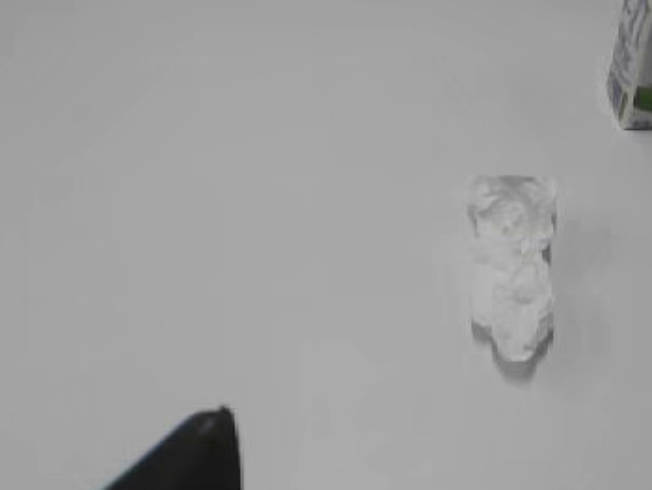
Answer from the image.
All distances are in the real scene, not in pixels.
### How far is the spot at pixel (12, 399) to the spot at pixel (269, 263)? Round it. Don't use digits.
twelve centimetres

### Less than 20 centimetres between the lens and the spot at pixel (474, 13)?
no

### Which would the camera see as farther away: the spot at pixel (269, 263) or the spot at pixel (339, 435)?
the spot at pixel (269, 263)

